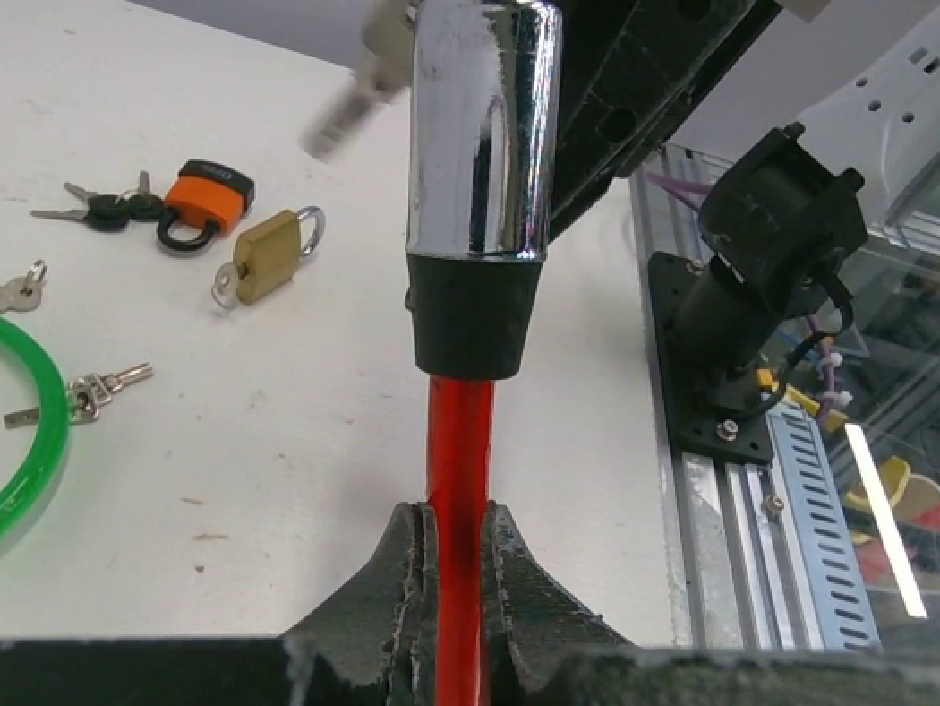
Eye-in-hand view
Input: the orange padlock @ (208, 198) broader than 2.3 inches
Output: nope
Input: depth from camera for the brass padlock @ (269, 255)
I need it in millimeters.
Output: 402 millimeters
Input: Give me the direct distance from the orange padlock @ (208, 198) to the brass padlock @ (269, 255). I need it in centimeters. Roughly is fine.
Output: 7 centimeters
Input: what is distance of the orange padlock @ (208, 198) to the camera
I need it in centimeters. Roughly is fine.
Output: 44 centimeters
